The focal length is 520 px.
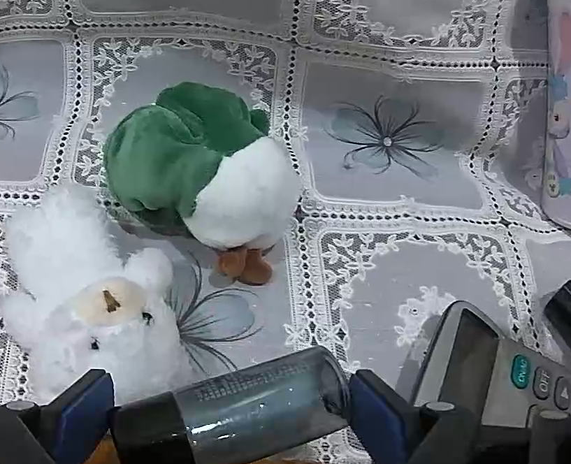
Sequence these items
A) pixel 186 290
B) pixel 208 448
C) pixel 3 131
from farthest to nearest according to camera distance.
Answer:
pixel 3 131
pixel 186 290
pixel 208 448

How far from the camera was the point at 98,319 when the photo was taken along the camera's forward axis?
0.163 meters

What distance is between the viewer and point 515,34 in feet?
0.904

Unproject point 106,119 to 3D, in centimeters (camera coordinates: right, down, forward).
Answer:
(-9.7, -6.3, 27.1)

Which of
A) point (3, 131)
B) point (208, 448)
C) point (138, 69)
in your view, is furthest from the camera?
point (138, 69)

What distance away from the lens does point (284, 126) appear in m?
0.299

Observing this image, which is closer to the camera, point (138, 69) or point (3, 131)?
point (3, 131)

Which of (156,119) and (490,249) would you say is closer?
(156,119)

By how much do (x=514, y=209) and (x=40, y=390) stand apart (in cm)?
27.2

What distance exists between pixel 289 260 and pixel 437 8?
153 mm

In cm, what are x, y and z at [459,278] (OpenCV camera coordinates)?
(9.0, 2.3, 25.7)

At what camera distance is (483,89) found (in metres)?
0.282

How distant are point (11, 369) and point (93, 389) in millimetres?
88

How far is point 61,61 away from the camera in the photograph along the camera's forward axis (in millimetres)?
274

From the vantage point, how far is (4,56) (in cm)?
26.8

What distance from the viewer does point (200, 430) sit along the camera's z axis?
128 millimetres

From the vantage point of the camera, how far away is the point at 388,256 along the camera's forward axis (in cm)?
25.9

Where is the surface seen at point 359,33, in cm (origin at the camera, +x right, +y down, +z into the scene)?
(3.9, -10.0, 24.8)

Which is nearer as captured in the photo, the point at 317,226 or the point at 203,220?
the point at 203,220

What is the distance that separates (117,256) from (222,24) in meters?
0.137

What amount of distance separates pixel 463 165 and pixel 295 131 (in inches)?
4.25

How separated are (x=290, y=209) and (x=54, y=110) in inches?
5.91

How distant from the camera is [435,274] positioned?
256 millimetres
